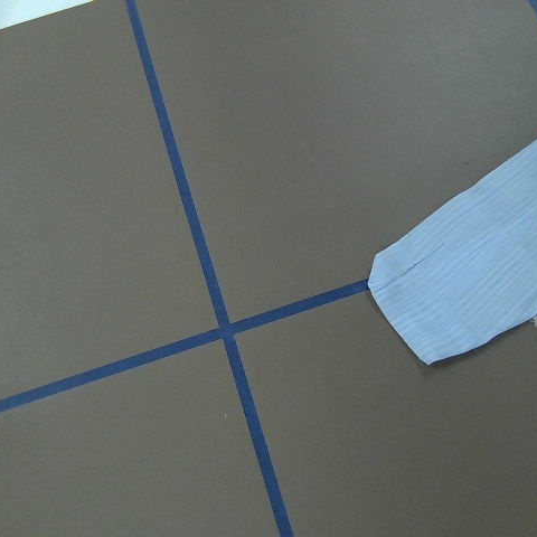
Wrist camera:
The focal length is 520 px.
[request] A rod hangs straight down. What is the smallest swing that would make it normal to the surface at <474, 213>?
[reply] approximately 5°
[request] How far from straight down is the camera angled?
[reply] approximately 19°
